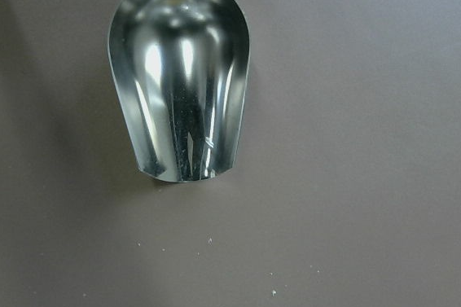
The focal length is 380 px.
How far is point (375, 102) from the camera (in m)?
0.304
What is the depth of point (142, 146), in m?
0.263
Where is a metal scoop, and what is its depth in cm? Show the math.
Position in the image: (180, 41)
Edge pixels: (109, 57), (248, 57)
Size in the image = 248 - 109 = 139 px
Actual size ~ 9.4 cm
Depth = focal length * actual size / size in the image = 380 * 9.4 / 139 = 25.7 cm
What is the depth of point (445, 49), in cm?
31.0
